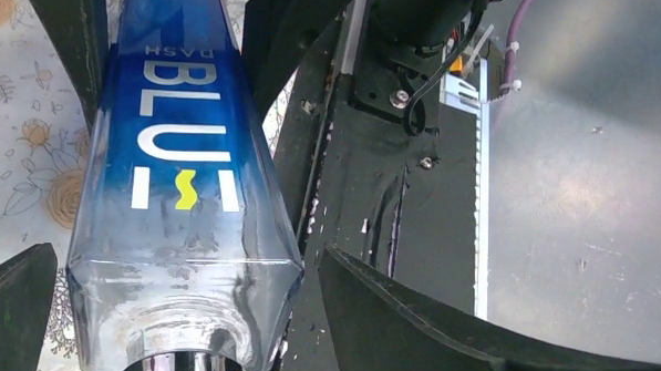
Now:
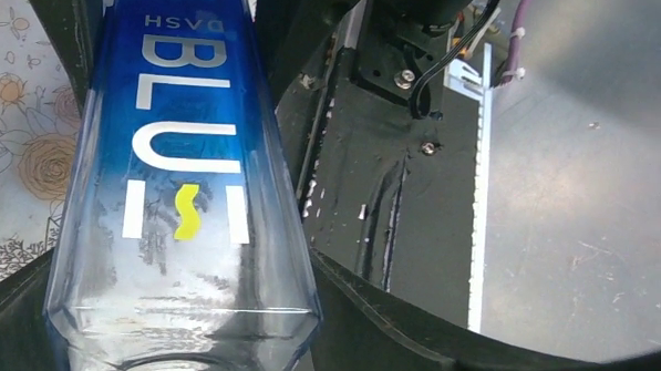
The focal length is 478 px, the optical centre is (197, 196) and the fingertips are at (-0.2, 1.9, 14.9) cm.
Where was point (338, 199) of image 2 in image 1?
[340, 215]
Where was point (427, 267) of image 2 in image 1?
[431, 275]
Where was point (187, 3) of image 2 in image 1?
[181, 37]
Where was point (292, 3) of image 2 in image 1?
[271, 33]
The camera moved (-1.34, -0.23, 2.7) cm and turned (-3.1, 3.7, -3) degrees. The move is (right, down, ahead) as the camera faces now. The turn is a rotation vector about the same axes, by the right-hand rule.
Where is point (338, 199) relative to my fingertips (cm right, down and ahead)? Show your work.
Same point in image 1: (340, 215)
Lens distortion: small
Corrected for the turn = (340, 215) rotated by (3.1, -3.7, 3) degrees = (306, 196)
Parallax in x = 306 - 338 = -32 px
Pixels from centre = 306 - 197 = 109 px
Depth = (focal length × move right - pixels from centre × move ahead) / parallax = (478 × (-1.34) - 109 × 2.7) / (-32) = (-640.52 - 294.3) / (-32) = -934.82 / (-32) = 29.2 cm
Right of the camera = (x - centre x) × depth / focal length = (338 - 197) × 29.2 / 478 = 8.6 cm
Down from the camera = (y - centre y) × depth / focal length = (199 - 196) × 29.2 / 478 = 0.2 cm
Offset = (right, down, depth) - fingertips = (8.6, 0.2, 29.2) - (-0.2, 1.9, 14.9) = (8.8, -1.7, 14.3) cm
Between the fingers? no
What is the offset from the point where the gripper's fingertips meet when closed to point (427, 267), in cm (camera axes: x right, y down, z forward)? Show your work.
Same point in image 1: (431, 275)
Lens distortion: small
Corrected for the turn = (431, 275) rotated by (3.1, -3.7, 3) degrees = (389, 258)
Parallax in x = 389 - 427 = -38 px
Pixels from centre = 389 - 197 = 192 px
Depth = (focal length × move right - pixels from centre × move ahead) / parallax = (478 × (-1.34) - 192 × 2.7) / (-38) = (-640.52 - 518.4) / (-38) = -1158.92 / (-38) = 30.5 cm
Right of the camera = (x - centre x) × depth / focal length = (427 - 197) × 30.5 / 478 = 14.7 cm
Down from the camera = (y - centre y) × depth / focal length = (267 - 196) × 30.5 / 478 = 4.5 cm
Offset = (right, down, depth) - fingertips = (14.7, 4.5, 30.5) - (-0.2, 1.9, 14.9) = (14.9, 2.6, 15.6) cm
Between the fingers? no
